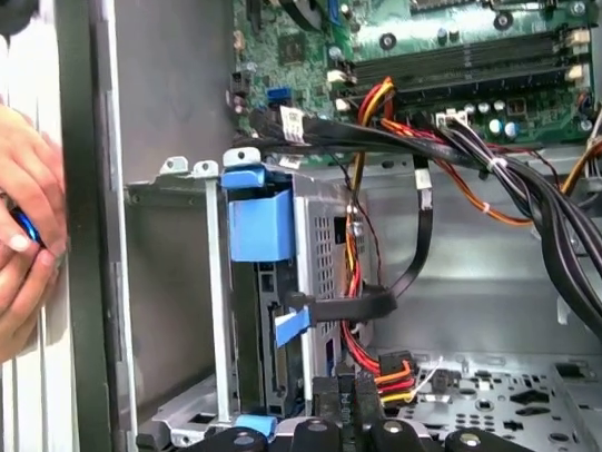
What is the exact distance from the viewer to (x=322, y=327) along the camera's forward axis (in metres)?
0.212

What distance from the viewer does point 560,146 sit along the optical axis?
271mm

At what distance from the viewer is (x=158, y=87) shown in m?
0.264

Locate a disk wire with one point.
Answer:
(393, 370)

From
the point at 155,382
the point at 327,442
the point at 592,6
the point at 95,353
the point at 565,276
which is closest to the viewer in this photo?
the point at 327,442

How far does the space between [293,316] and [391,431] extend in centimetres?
4.5

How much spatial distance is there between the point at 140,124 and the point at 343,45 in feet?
0.508

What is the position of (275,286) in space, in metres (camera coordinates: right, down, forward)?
(-0.011, 0.026, 0.189)

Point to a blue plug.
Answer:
(289, 325)

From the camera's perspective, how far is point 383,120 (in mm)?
268

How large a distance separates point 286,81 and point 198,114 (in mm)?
73

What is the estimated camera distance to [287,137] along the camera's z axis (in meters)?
0.260

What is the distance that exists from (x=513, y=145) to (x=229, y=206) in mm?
193

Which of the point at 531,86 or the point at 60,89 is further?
the point at 531,86

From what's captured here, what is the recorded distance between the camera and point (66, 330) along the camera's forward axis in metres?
0.438

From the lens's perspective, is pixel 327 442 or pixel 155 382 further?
pixel 155 382

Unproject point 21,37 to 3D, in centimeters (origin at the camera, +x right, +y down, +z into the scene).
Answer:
(-28.1, -19.0, 44.9)

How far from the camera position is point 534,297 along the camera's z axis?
0.953 feet

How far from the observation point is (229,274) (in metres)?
0.198
